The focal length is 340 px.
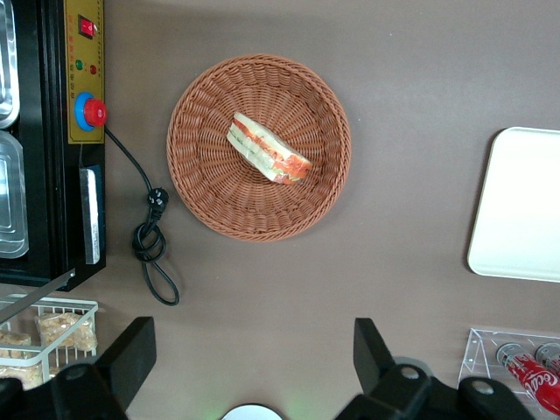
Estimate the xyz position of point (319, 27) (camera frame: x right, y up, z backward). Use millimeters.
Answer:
(60, 302, -545)

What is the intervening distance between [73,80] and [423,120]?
54.3 centimetres

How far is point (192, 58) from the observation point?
561mm

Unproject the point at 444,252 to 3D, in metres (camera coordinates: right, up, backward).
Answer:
(0.298, -0.069, -0.619)

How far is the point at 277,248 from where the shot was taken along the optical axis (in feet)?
2.061

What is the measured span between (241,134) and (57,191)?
0.912 feet

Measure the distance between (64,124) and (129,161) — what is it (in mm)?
140

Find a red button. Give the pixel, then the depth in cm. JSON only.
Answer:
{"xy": [97, 112], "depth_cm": 51.6}

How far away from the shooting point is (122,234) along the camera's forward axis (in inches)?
24.89

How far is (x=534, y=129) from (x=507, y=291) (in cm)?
29.6

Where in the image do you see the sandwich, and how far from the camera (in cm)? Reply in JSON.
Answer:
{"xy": [267, 149], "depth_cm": 48.1}

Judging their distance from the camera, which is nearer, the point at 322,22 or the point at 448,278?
the point at 322,22

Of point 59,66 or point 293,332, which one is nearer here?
point 59,66

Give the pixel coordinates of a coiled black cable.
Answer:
(150,241)

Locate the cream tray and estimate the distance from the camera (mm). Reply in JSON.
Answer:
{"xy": [524, 205], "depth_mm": 592}

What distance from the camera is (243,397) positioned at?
27.61 inches

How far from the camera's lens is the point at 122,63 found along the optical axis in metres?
0.566

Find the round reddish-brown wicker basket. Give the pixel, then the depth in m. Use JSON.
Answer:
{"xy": [211, 184], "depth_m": 0.593}

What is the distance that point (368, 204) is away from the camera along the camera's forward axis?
605 millimetres

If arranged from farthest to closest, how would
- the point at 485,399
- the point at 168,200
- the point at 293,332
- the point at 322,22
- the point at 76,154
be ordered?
the point at 293,332
the point at 168,200
the point at 322,22
the point at 76,154
the point at 485,399

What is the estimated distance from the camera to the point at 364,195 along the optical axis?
0.602m

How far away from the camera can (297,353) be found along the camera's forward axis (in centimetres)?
67.5
